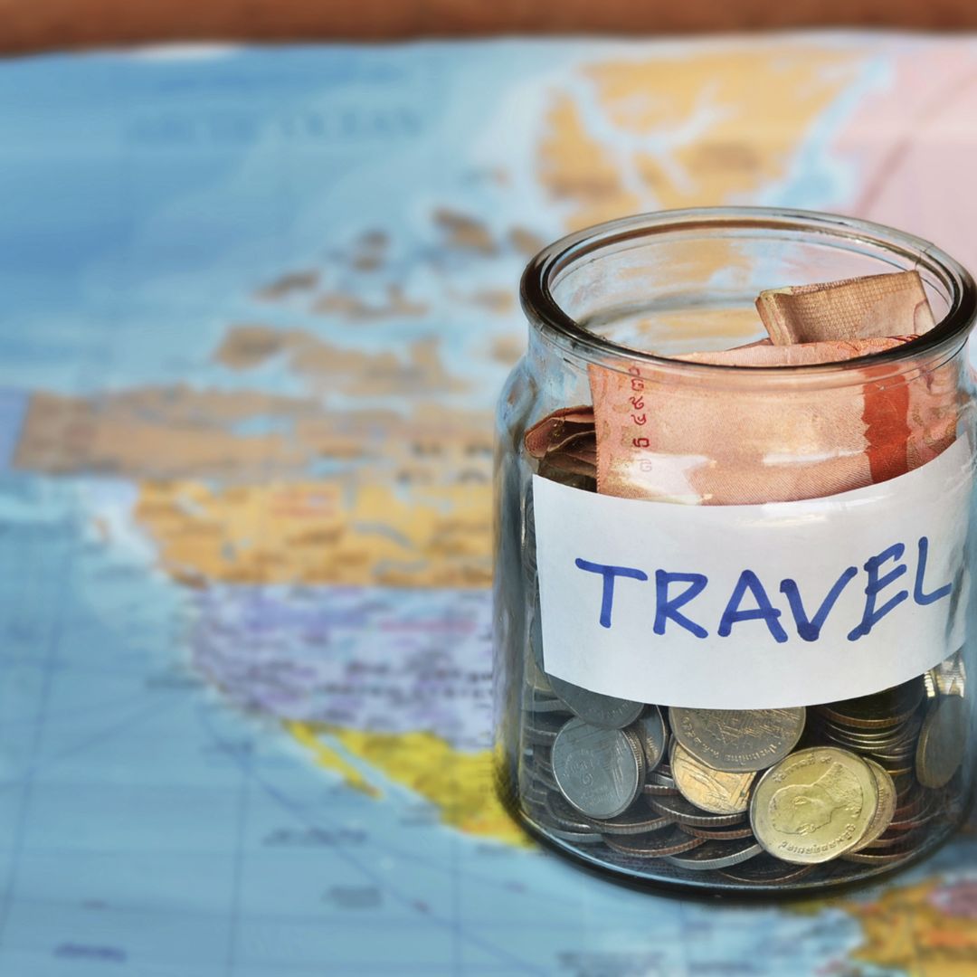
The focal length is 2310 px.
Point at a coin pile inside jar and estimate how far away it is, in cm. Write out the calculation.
Location: (743, 780)
Endpoints: (520, 780), (957, 772)
Size in pixels = √((957 - 520)² + (780 - 772)²) = 437 px
Actual size ≈ 7.9 cm
Distance = focal length · actual size / size in pixels = 2310 · 7.9 / 437 = 41.8 cm
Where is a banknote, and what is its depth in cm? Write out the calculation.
Location: (846, 308)
Endpoints: (760, 317), (928, 303)
Size in pixels = √((928 - 760)² + (317 - 303)²) = 169 px
Actual size ≈ 3.1 cm
Distance = focal length · actual size / size in pixels = 2310 · 3.1 / 169 = 42.4 cm
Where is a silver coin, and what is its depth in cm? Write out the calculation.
Location: (607, 826)
Endpoints: (546, 812), (672, 822)
Size in pixels = √((672 - 546)² + (822 - 812)²) = 126 px
Actual size ≈ 2.3 cm
Distance = focal length · actual size / size in pixels = 2310 · 2.3 / 126 = 42.2 cm
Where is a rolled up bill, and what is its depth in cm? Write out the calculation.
Location: (765, 427)
Endpoints: (598, 439), (953, 415)
Size in pixels = √((953 - 598)² + (439 - 415)²) = 356 px
Actual size ≈ 6.2 cm
Distance = focal length · actual size / size in pixels = 2310 · 6.2 / 356 = 40.2 cm
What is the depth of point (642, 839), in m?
0.42
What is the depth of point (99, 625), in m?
0.54
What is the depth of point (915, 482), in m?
0.40
